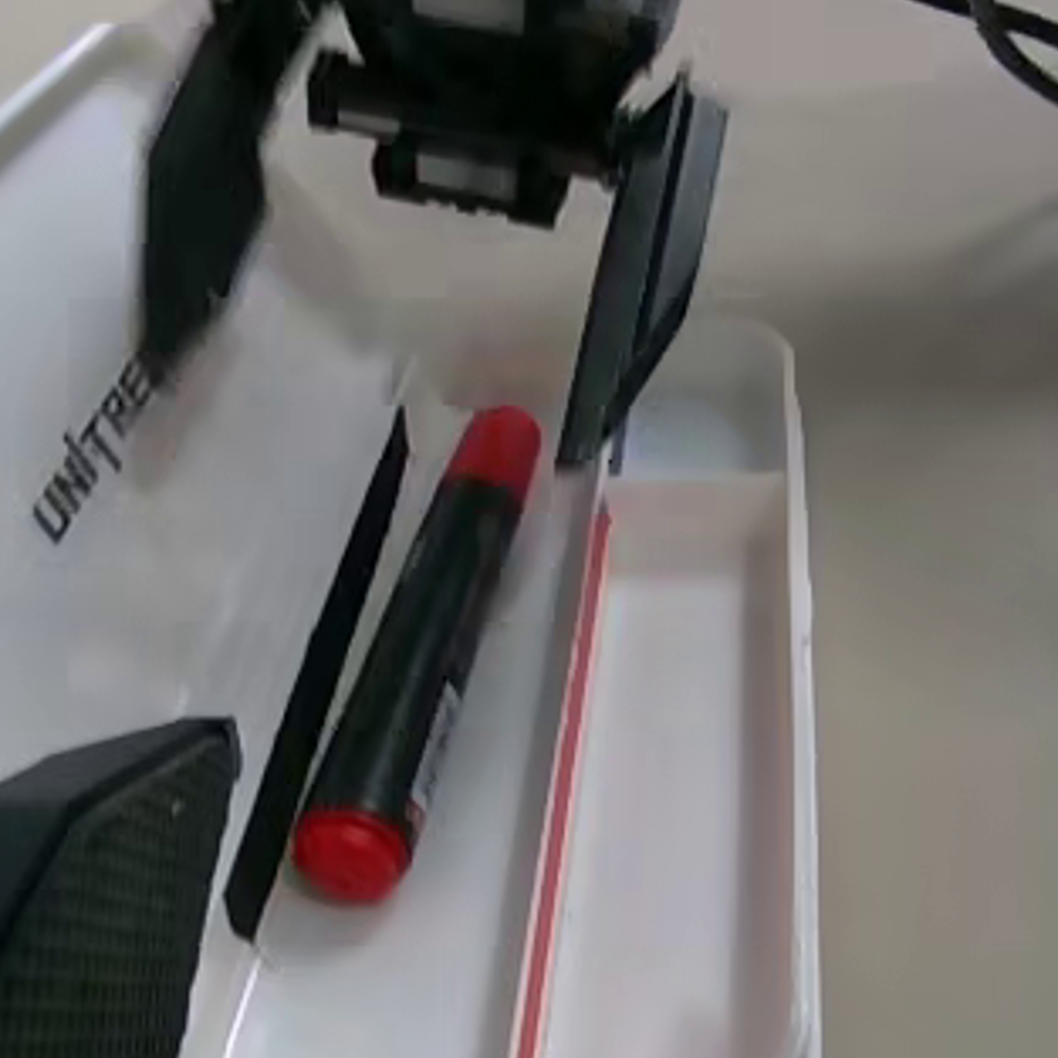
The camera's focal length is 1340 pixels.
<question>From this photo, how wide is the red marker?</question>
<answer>0.7 inches</answer>
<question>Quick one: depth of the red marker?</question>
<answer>8.1 inches</answer>
